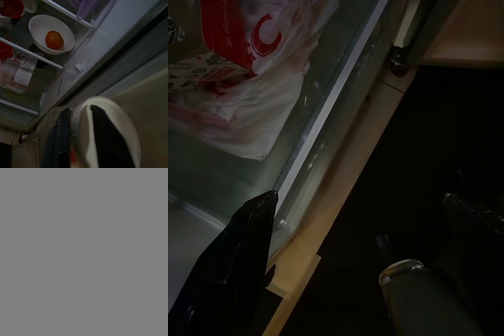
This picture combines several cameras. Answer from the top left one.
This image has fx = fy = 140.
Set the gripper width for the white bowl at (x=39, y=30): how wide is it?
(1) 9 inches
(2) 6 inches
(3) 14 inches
(2)

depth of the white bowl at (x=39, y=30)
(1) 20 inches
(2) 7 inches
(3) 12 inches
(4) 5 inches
(1)

